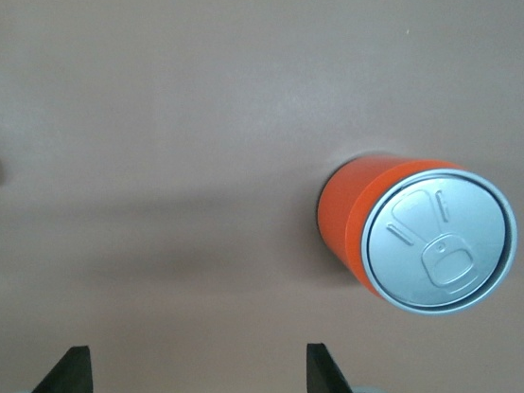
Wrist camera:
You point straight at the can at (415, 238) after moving 227 millimeters to the right and 7 millimeters up.
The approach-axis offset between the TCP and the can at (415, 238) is 242 millimeters.
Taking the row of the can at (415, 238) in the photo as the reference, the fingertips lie below it.
